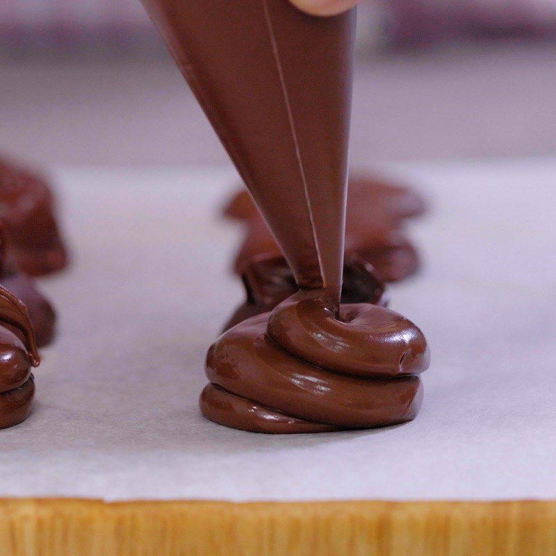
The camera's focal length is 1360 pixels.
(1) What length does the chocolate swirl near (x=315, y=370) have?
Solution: approximately 3.6 cm
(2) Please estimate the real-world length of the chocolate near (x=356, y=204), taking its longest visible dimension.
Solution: approximately 5.3 cm
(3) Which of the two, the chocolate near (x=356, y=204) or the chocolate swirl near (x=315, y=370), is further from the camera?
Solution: the chocolate
